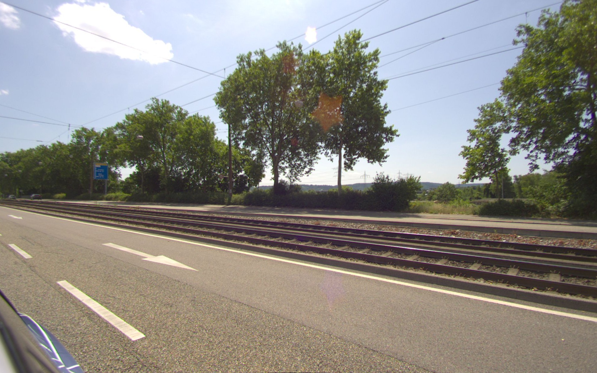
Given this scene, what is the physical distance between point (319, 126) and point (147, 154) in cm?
3165

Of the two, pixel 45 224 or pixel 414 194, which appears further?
pixel 414 194

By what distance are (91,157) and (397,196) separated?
73.8 meters

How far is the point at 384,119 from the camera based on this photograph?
26432 millimetres

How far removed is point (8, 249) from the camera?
27.0 feet

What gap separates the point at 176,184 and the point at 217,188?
21.6 feet

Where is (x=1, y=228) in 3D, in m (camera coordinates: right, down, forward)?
(-12.80, 1.85, 13.57)

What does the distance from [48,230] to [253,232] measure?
28.2 feet

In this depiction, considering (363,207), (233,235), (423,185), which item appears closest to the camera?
(233,235)

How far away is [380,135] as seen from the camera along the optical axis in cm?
3011

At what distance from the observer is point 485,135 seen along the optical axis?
21.9m

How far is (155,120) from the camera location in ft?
159

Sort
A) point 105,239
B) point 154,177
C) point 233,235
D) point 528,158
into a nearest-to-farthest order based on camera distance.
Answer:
1. point 105,239
2. point 233,235
3. point 528,158
4. point 154,177

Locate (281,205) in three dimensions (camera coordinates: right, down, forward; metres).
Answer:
(-1.36, 2.12, 33.93)

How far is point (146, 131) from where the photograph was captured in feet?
154

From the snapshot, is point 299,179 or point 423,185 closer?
point 423,185

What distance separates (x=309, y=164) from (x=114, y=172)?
208 feet

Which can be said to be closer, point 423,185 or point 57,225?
point 57,225

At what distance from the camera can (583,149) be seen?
62.2 ft

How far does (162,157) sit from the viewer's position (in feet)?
172

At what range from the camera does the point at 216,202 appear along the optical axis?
41258 mm

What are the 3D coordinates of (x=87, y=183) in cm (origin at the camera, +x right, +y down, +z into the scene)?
(-4897, -54, 7349)

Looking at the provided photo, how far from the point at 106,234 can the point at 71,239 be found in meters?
1.07
